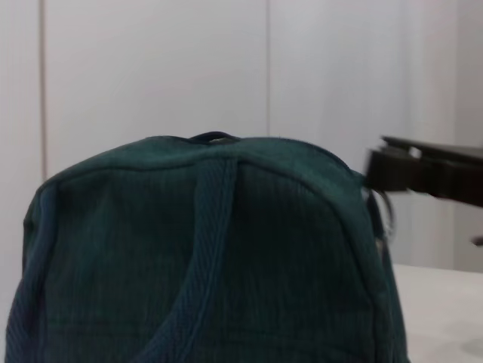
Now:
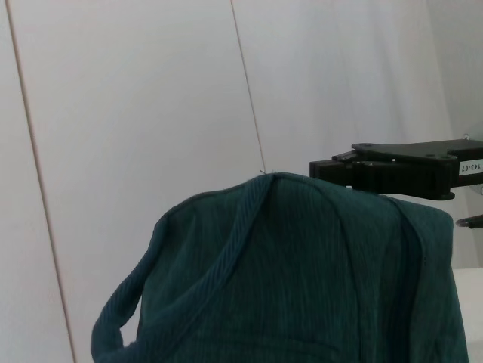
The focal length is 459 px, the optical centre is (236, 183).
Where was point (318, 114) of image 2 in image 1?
[330, 92]
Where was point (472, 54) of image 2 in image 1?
out of view
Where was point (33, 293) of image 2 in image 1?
[17, 210]
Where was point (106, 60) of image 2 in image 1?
out of view
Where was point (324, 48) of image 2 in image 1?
[349, 26]
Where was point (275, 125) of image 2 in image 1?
[286, 93]
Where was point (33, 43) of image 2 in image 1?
out of view
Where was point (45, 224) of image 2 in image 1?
[39, 144]
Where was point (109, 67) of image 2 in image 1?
out of view
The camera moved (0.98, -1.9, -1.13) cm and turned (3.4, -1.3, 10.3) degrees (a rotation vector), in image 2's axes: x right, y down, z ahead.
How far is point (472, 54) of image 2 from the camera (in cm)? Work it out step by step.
In image 1: out of view, so can't triangulate
Estimated depth ≈ 155.1 cm
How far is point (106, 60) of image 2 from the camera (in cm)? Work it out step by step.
In image 1: out of view, so can't triangulate
Estimated depth ≈ 55.0 cm
